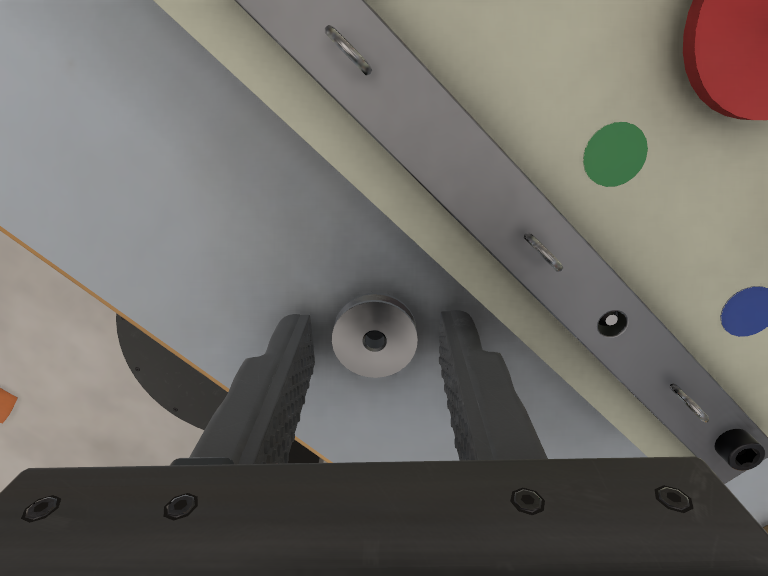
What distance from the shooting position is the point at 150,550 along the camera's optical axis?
61 millimetres

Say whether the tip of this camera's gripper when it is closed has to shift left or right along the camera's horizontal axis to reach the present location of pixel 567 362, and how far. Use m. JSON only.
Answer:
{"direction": "right", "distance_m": 0.055}

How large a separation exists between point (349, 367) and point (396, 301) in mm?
29

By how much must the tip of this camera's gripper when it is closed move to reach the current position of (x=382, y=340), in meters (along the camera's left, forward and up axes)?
(-0.002, 0.002, -0.001)

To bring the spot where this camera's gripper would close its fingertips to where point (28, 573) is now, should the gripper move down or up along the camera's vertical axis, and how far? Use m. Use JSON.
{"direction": "down", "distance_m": 0.019}

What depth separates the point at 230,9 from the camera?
0.099m

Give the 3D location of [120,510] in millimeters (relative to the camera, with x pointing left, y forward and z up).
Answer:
(38, 67, -32)

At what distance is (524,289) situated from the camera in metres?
0.123

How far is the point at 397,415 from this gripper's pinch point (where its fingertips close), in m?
0.039

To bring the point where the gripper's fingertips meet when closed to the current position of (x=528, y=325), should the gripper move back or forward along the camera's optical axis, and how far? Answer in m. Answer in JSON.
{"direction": "back", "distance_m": 0.036}

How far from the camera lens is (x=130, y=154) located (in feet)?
0.477

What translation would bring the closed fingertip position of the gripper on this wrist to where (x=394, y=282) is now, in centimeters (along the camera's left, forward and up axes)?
(-0.6, -0.2, 1.9)

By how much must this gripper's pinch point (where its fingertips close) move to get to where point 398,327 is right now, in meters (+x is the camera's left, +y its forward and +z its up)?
(-0.008, -0.005, 0.004)

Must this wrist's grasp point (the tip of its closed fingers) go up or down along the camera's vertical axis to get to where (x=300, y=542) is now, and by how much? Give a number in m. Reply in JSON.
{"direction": "down", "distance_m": 0.016}

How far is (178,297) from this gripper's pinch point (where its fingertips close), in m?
0.072

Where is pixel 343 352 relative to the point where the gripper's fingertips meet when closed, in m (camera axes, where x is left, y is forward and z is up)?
(0.012, -0.001, -0.005)

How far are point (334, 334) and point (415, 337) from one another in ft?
0.093

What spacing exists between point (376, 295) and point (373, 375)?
1.16 inches

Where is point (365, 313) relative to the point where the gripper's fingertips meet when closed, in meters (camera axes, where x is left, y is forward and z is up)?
(0.004, -0.006, 0.009)

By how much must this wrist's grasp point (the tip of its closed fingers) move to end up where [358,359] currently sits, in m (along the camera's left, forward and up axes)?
(0.006, 0.000, -0.008)
